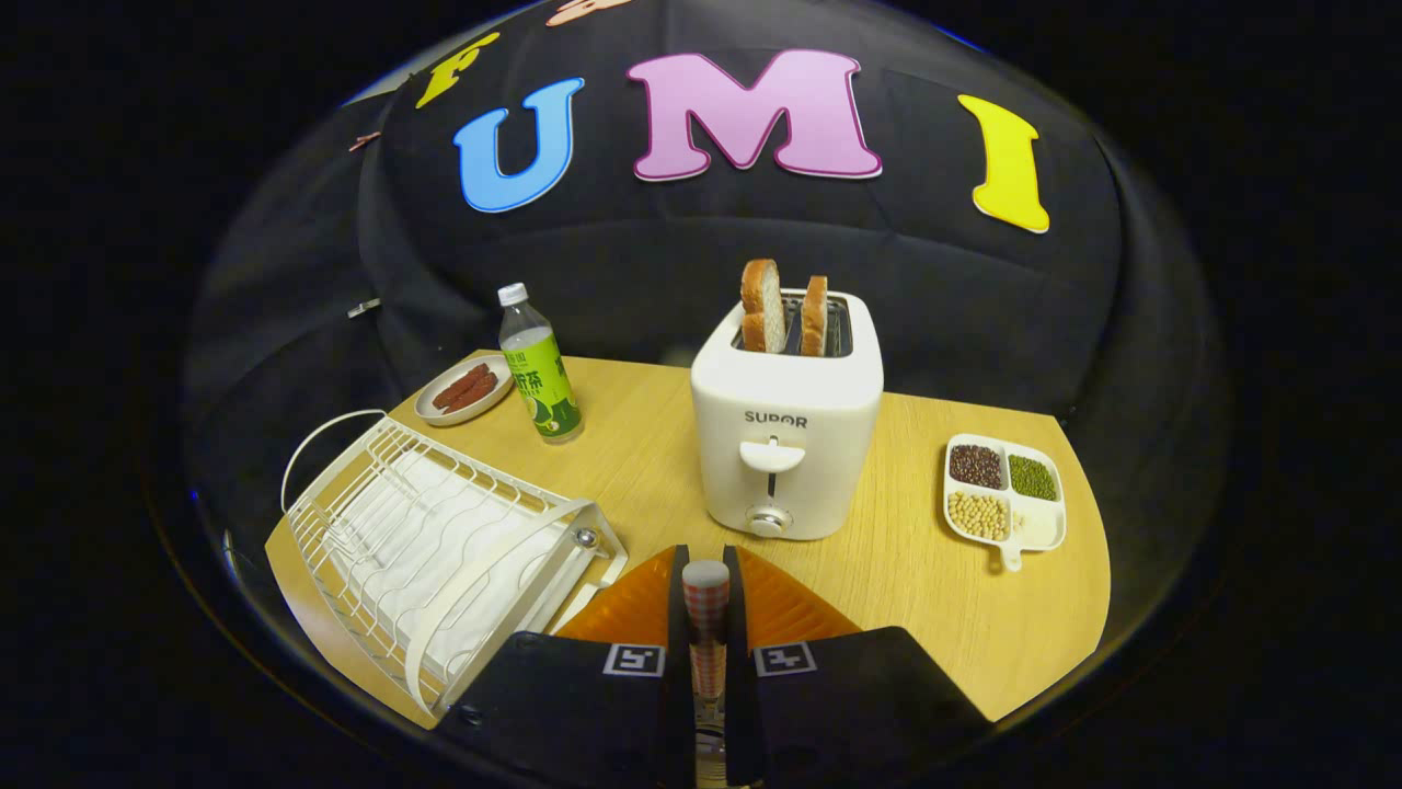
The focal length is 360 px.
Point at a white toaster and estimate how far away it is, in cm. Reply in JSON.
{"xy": [783, 427], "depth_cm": 20.0}
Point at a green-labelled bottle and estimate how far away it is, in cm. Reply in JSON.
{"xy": [539, 368], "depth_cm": 34.3}
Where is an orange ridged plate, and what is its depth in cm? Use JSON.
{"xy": [619, 614], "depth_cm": 8.6}
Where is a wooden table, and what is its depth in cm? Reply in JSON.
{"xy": [931, 614], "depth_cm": 19.2}
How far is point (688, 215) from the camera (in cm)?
44.3
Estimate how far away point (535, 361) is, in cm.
33.7
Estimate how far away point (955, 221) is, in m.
0.348
